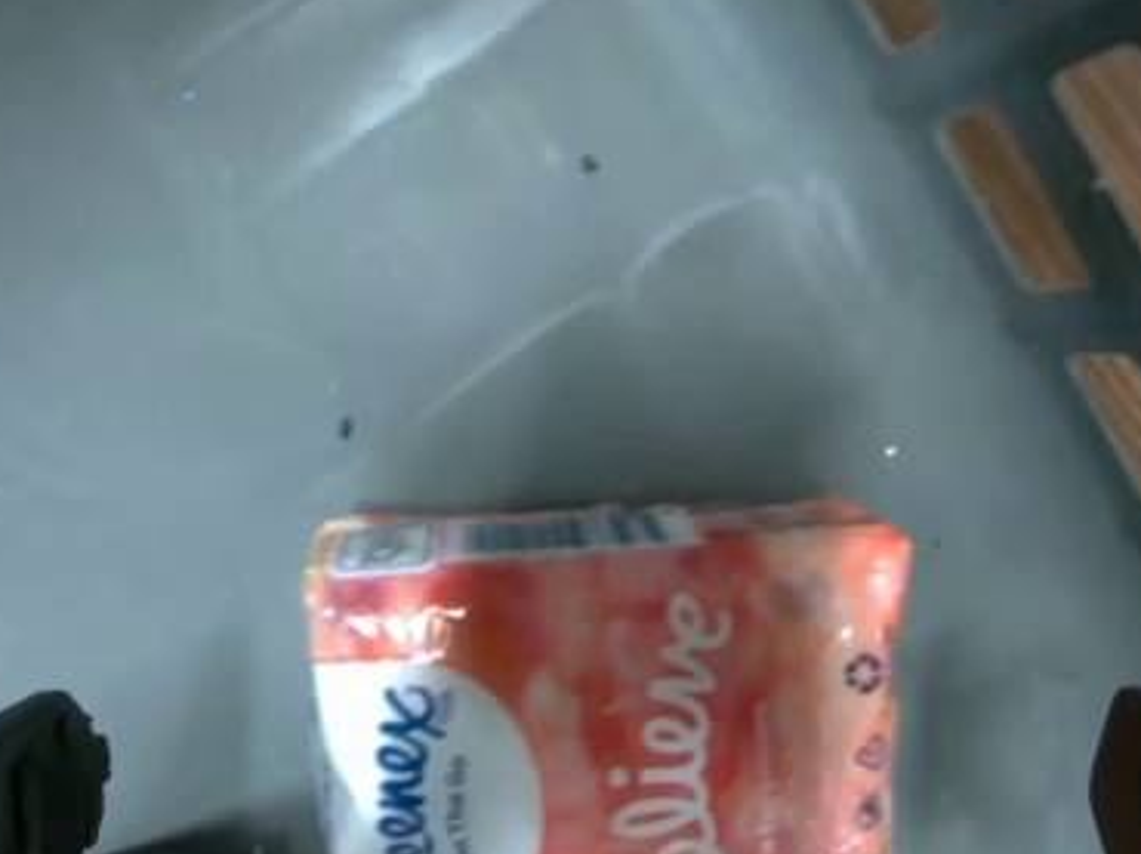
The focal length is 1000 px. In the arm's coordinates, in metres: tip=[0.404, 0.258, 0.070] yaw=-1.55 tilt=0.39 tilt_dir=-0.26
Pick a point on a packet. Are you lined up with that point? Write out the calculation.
Packet: pixel (605, 679)
Spot straight below the gripper: (568, 668)
Error right in the image: about 0.004 m
Error up in the image: about -0.001 m
Image right, in the arm's axes = (cos(yaw), sin(yaw)) = (cos(-1.55), sin(-1.55)) = (0.021, -1.000)
Image up, in the arm's axes = (-sin(yaw), cos(yaw)) = (1.000, 0.021)
Move = error right * image right + error up * image up = 0.004 * (0.021, -1.000) + (-0.001) * (1.000, 0.021) = (-0.001, -0.004) m
Target = tip + move = (0.404, 0.258) + (-0.001, -0.004) = (0.403, 0.254) m
Length of the move = sqrt((-0.001)^2 + (-0.004)^2) = 0.004 m
Lined up (within 0.02 m)? 0.004 < 0.02, so yes
